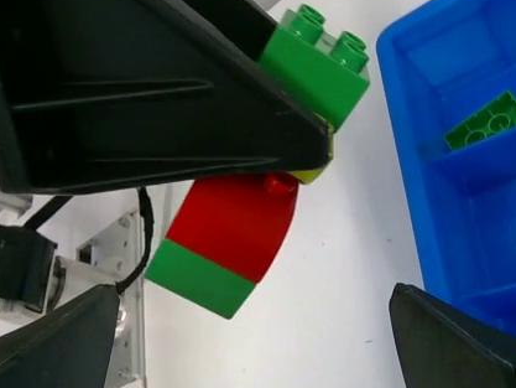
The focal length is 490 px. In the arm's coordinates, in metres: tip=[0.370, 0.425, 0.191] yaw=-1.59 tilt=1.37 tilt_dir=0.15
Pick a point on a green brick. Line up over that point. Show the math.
Green brick: pixel (194, 278)
Spot straight below the gripper: (253, 296)
Error right in the image ≈ -0.011 m
Error up in the image ≈ 0.004 m
Image right, in the arm's axes = (cos(yaw), sin(yaw)) = (cos(-1.59), sin(-1.59)) = (-0.019, -1.000)
Image up, in the arm's axes = (-sin(yaw), cos(yaw)) = (1.000, -0.019)
Move = error right · image right + error up · image up = -0.011 · (-0.019, -1.000) + 0.004 · (1.000, -0.019) = (0.004, 0.011) m
Target = tip + move = (0.370, 0.425) + (0.004, 0.011) = (0.374, 0.436) m
Distance to move = √(0.004² + 0.011²) = 0.012 m
Lined up before moving (within 0.02 m)? 0.012 < 0.02, so yes
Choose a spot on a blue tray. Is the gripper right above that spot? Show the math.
Blue tray: pixel (496, 32)
Spot straight below the gripper: (253, 296)
Error right in the image ≈ 0.069 m
Error up in the image ≈ 0.192 m
Image right, in the arm's axes = (cos(yaw), sin(yaw)) = (cos(-1.59), sin(-1.59)) = (-0.019, -1.000)
Image up, in the arm's axes = (-sin(yaw), cos(yaw)) = (1.000, -0.019)
Move = error right · image right + error up · image up = 0.069 · (-0.019, -1.000) + 0.192 · (1.000, -0.019) = (0.191, -0.073) m
Target = tip + move = (0.370, 0.425) + (0.191, -0.073) = (0.561, 0.352) m
Distance to move = √(0.191² + (-0.073)²) = 0.204 m
Lined up (within 0.02 m)? 0.204 ≥ 0.02, so no
